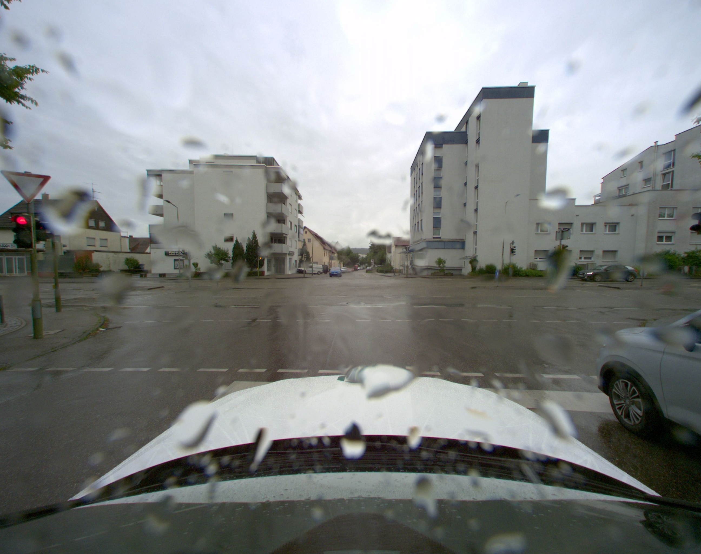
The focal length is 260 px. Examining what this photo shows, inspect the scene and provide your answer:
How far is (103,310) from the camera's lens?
12.5 m

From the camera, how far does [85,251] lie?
111 feet

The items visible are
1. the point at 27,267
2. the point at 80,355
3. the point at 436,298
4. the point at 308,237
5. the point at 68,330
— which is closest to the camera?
the point at 80,355

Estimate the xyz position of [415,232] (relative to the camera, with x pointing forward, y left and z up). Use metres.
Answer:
(44.51, -10.26, 7.20)

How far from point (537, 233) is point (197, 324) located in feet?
118

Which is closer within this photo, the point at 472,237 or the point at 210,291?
the point at 210,291

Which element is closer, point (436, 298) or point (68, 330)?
point (68, 330)

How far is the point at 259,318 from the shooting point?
9.81 meters

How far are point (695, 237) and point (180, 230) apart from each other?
6419 centimetres

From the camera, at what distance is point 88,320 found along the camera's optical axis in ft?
30.8

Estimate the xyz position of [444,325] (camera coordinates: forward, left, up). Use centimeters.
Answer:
(796, -271, -149)

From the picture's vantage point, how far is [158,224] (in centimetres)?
3777

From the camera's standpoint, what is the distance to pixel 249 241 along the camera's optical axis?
33491 mm

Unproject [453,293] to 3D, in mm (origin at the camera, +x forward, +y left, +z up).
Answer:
(16690, -6236, -1130)

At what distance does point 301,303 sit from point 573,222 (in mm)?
34789

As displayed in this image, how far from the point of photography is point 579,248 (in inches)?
1234

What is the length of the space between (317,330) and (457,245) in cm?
3339

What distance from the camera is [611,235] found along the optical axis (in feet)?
102

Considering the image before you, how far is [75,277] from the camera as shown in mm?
30435

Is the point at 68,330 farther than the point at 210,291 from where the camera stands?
No

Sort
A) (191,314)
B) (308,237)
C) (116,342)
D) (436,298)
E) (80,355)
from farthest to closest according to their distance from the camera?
(308,237)
(436,298)
(191,314)
(116,342)
(80,355)

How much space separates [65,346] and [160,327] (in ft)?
6.93

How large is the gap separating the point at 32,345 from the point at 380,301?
465 inches
